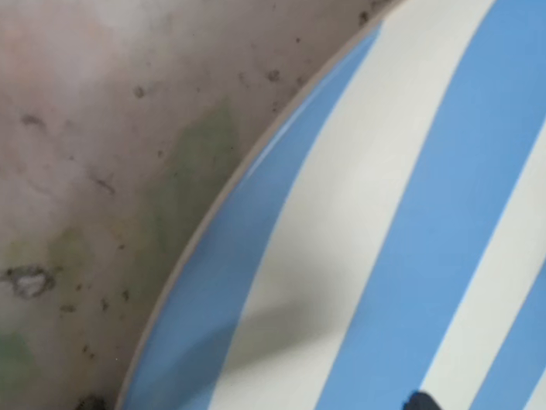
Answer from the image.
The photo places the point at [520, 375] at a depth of 17.0 cm.
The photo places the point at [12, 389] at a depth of 8.9 cm.
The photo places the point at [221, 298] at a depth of 9.0 cm.
